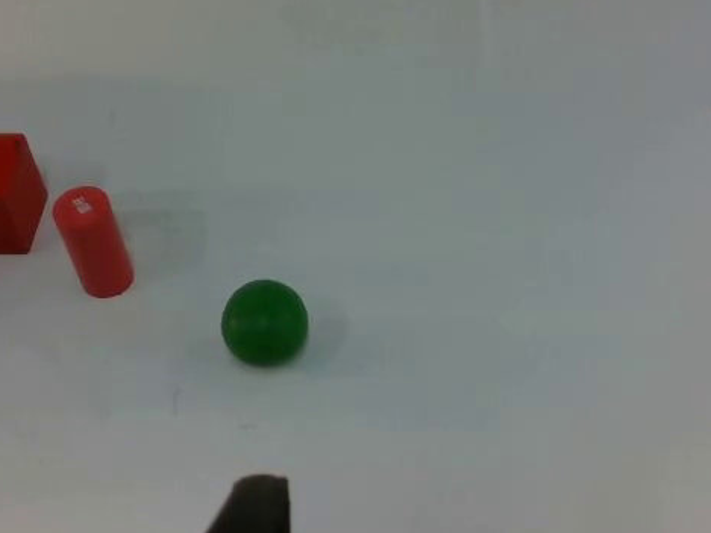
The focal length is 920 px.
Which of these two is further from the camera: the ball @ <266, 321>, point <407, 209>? point <407, 209>
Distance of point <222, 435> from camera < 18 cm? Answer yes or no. no
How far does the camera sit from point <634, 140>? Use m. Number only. 0.574
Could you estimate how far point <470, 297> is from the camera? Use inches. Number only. 19.5
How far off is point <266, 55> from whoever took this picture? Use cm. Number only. 63.9
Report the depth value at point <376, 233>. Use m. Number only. 0.527
